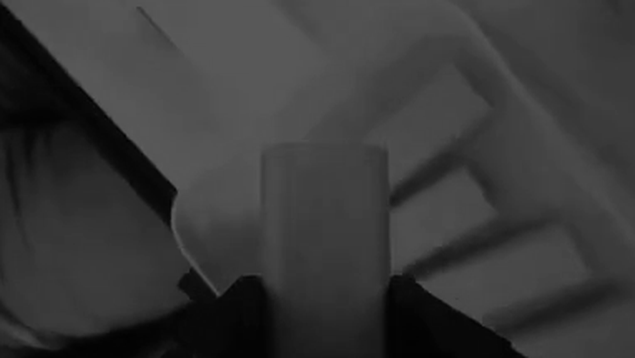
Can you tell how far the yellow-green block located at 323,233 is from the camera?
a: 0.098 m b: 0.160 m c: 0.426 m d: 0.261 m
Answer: a
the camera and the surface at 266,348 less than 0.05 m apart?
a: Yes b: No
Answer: b
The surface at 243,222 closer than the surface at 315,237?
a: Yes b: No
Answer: b
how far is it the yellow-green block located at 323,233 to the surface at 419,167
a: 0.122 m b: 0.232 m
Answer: a
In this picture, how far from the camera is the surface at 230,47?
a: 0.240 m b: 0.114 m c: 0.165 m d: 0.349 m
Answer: a
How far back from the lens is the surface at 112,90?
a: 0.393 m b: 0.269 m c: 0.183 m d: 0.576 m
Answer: b
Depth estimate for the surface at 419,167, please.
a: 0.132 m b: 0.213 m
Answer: b
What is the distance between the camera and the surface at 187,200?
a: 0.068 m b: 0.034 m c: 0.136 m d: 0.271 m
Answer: d
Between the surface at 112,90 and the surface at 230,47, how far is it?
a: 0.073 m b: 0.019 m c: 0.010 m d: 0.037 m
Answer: a
